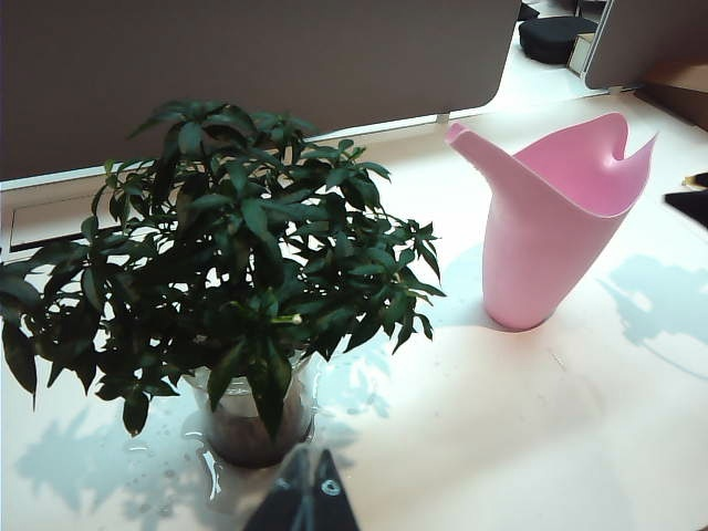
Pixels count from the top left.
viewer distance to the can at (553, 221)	44 cm
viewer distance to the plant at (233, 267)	23 cm
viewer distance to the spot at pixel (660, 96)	102 cm
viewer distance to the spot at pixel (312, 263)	27 cm
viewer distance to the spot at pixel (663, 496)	46 cm
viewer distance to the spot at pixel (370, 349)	56 cm
